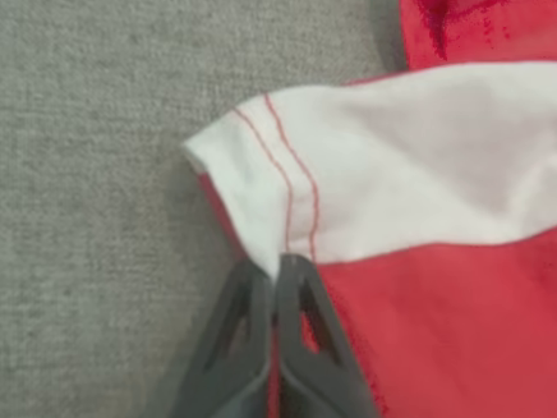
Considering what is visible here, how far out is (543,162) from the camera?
13.2 centimetres

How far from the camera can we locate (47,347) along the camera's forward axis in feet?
0.308

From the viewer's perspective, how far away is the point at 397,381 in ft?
0.343

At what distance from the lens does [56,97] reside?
0.367 ft

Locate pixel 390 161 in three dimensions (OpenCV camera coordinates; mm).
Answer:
(22, -9, 123)

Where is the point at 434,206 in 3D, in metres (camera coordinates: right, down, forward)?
(0.031, 0.000, 0.124)

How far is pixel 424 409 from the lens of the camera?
0.336ft

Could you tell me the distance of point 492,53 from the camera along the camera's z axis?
5.73 inches

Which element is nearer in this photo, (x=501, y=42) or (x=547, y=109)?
(x=547, y=109)

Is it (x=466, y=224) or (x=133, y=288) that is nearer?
(x=133, y=288)

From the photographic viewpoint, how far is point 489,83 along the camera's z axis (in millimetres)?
126

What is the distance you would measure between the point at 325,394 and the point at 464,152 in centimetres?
7.0

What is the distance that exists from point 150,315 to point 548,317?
0.245 feet

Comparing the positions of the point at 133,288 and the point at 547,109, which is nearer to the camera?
the point at 133,288

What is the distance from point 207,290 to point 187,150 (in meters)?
0.025

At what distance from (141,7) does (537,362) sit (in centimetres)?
10.3

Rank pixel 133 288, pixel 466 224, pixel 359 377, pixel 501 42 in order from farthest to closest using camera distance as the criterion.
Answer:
pixel 501 42, pixel 466 224, pixel 133 288, pixel 359 377

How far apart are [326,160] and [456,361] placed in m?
0.043

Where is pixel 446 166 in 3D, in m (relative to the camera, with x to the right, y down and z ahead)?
(0.033, -0.008, 0.127)

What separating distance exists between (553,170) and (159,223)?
82 millimetres

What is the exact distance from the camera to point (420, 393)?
105mm

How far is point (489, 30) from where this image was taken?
0.149 meters

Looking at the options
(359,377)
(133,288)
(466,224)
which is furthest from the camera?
(466,224)
